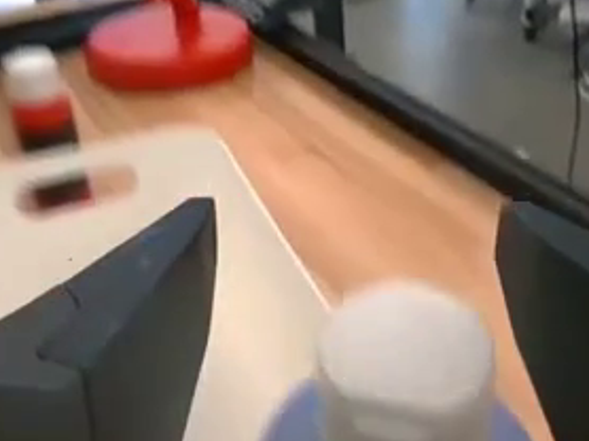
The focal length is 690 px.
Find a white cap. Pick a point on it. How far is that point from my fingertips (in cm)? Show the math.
Where the fingertips would meet: at (370, 254), depth ≈ 10.9 cm
White cap: at (34, 83), depth ≈ 37.3 cm
Ahead = object depth - fingertip depth = 37.3 - 10.9 = 26.4 cm
Right of the fingertips ≈ -15.7 cm
Down from the fingertips ≈ -4.7 cm
Distance = √(ahead² + right² + down²) = √(26.4² + (-15.7)² + (-4.7)²) = 31.1 cm
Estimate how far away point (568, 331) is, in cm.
8.3
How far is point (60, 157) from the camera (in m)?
0.34
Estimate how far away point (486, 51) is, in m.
2.75
